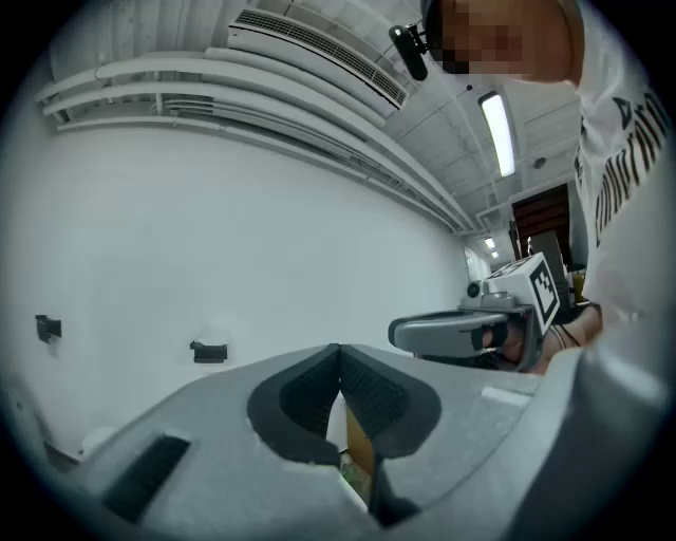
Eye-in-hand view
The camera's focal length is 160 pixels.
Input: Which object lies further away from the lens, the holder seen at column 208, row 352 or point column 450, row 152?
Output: Point column 450, row 152 sits farther back.
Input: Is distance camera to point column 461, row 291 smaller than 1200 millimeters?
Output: no
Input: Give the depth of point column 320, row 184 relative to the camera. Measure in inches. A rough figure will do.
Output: I'd say 48 inches.
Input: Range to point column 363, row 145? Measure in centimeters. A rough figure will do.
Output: 110 centimeters from the camera.
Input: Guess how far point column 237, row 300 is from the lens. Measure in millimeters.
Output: Roughly 745 millimeters from the viewpoint.
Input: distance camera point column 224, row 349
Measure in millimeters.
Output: Around 609 millimeters.
